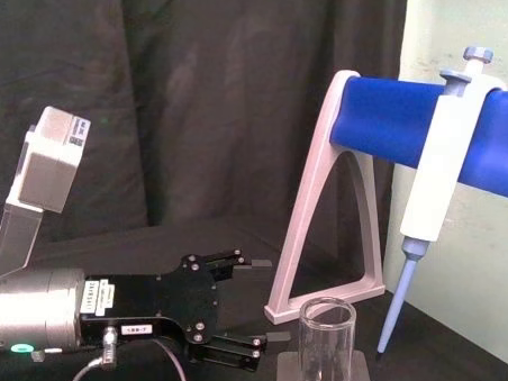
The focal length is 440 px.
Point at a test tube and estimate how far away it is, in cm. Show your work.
Location: (326, 317)
Opposite edges: (302, 376), (350, 377)
Apparent size = √((350 - 302)² + (377 - 376)²) = 48 px
Actual size ≈ 1.6 cm
Distance from the camera = focal length × actual size / apparent size = 440 × 1.6 / 48 = 14.7 cm
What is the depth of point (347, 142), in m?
0.435
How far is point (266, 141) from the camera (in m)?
0.793
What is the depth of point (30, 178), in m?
0.222
